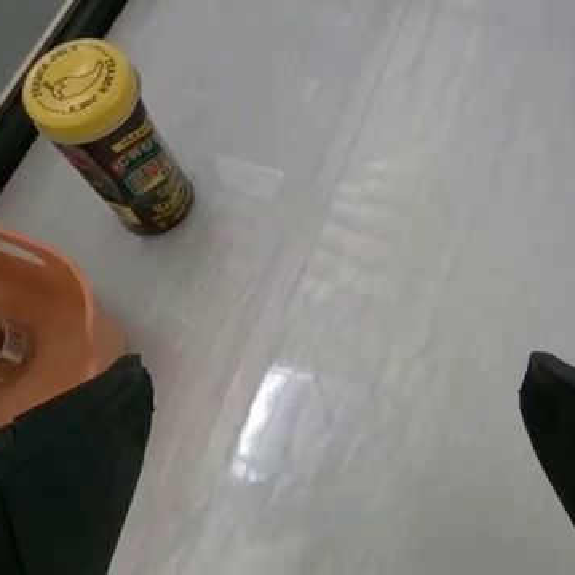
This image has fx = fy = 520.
(1) Picture the camera frozen in place: which way must the yellow-lidded jar move to reach the horizontal centre of the image?
Solution: Right
(2) Would 59 millimeters of travel straight ahead put the fingertips short of the yellow-lidded jar?
Solution: Yes
